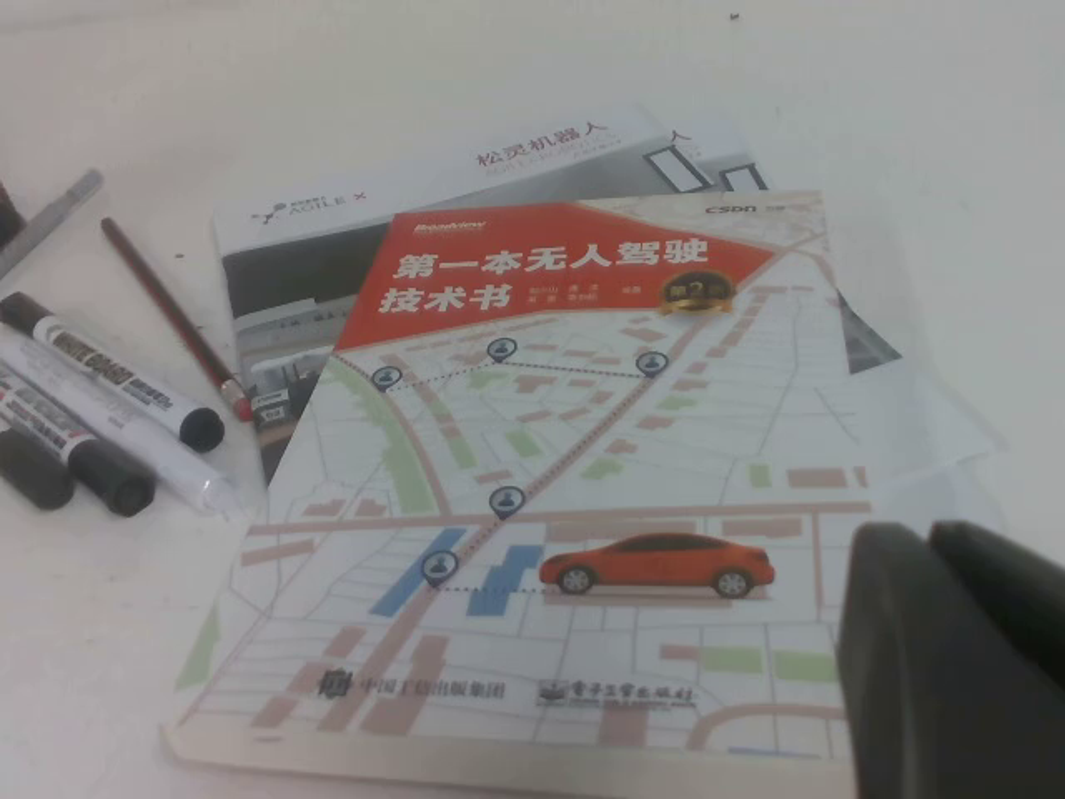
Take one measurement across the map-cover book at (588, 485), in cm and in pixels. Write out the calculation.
Actual size ≈ 18.4 cm
Opposite edges: (281, 461), (868, 507)
Apparent size = √((868 - 281)² + (507 - 461)²) = 589 px
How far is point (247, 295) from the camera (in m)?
0.437
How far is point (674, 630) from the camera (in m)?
0.256
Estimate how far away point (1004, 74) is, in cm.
48.7
